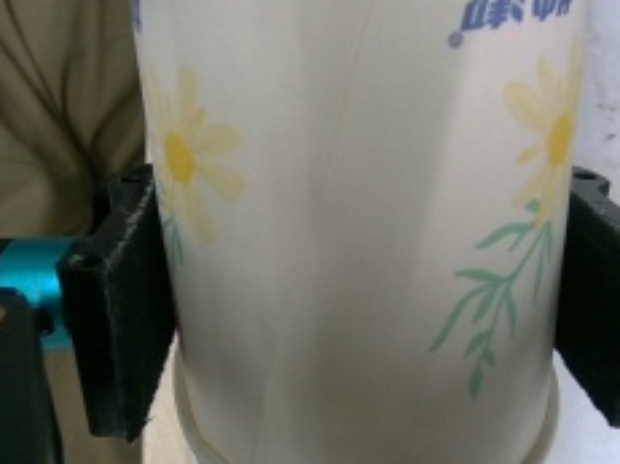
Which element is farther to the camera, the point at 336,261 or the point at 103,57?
the point at 103,57

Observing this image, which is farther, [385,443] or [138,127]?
[138,127]

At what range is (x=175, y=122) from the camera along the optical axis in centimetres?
7.4

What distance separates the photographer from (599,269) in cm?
8.6

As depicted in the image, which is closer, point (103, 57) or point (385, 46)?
point (385, 46)

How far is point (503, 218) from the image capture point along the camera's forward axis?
0.074 m

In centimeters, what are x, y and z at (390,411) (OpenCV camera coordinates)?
(1.1, 2.5, 8.0)

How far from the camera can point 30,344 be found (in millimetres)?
64

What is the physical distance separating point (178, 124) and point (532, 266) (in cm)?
5.1

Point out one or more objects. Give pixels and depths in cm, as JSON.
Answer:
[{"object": "paper cup", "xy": [355, 210], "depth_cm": 7.0}]

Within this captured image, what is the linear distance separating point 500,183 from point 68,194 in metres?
0.267

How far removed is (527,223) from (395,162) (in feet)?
0.070

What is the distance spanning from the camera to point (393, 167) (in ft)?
0.223

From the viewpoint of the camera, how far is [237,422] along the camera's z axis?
88 mm

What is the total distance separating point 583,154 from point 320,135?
0.539ft

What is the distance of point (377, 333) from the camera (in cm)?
7.6

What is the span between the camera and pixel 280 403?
0.270ft

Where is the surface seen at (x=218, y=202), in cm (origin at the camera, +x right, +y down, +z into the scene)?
(-1.2, -0.4, 7.5)
